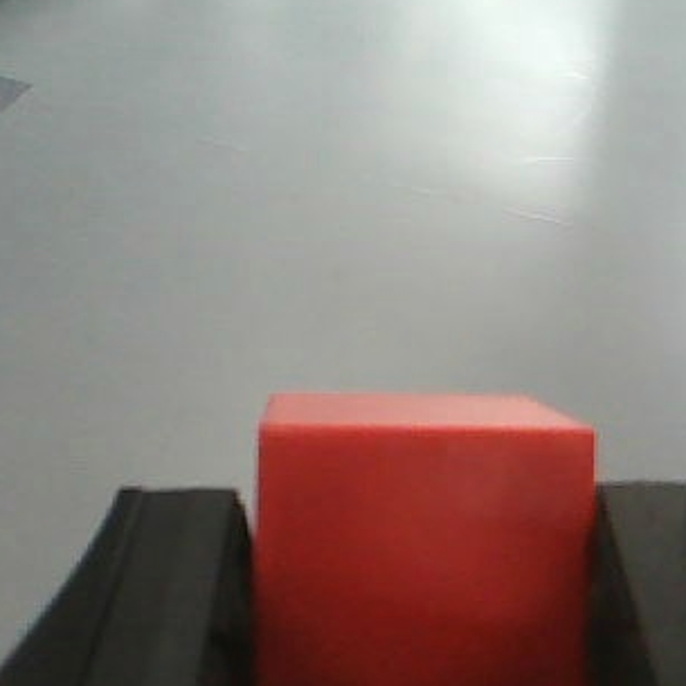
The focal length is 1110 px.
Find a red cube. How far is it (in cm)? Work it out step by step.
Position in the image: (423, 520)
Edge pixels: (254, 580), (587, 587)
Span in the image = √((587 − 254)² + (587 − 580)²) = 333 px
Real span ≈ 3.2 cm
Distance = focal length × real span / span in the image = 1110 × 3.2 / 333 = 10.7 cm
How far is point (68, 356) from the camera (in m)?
1.608
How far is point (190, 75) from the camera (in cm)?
236.0
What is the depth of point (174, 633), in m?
0.092
